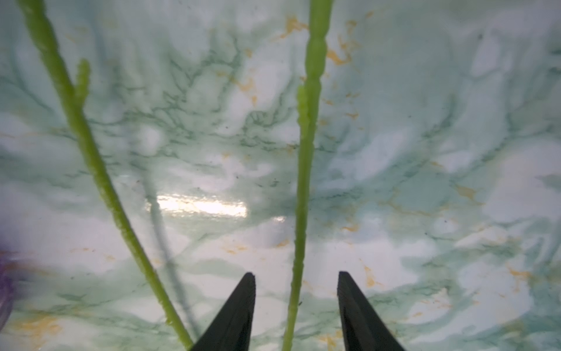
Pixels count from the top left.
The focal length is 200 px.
What distance lies between the flower stem at (73, 94) and the tips of the gripper? 12.2 centimetres.
